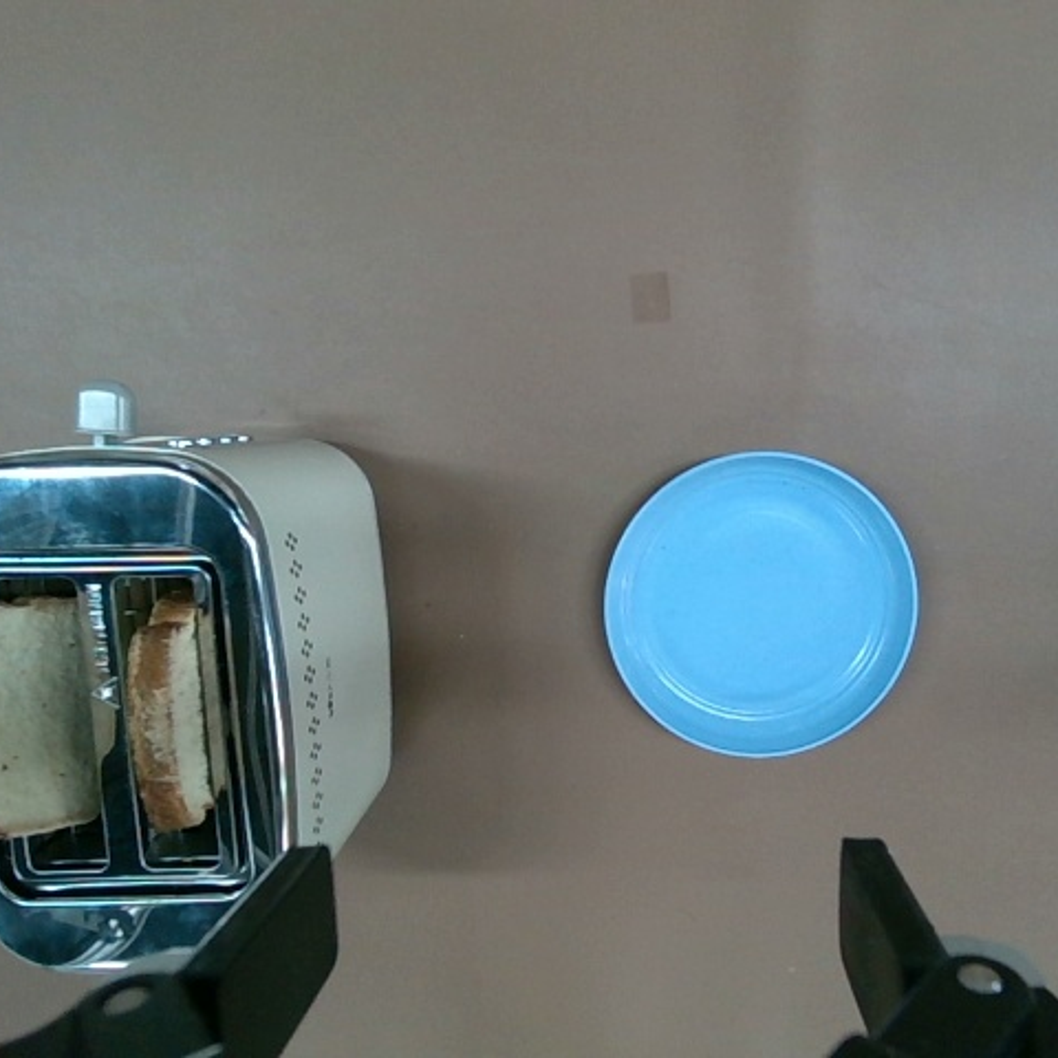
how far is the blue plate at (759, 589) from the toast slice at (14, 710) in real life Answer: 40 cm
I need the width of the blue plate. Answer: 20 cm
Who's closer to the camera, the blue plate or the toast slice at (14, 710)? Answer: the toast slice
